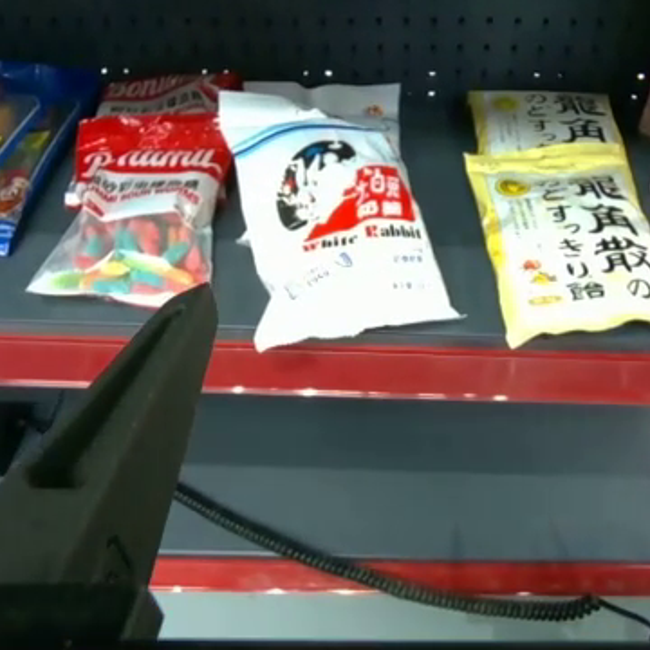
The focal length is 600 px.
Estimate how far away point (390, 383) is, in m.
0.342
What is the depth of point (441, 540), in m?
0.569
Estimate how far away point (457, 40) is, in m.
0.443
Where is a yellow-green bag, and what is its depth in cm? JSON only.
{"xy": [573, 226], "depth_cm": 36.7}
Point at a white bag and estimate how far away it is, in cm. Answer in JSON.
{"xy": [333, 210], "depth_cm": 34.7}
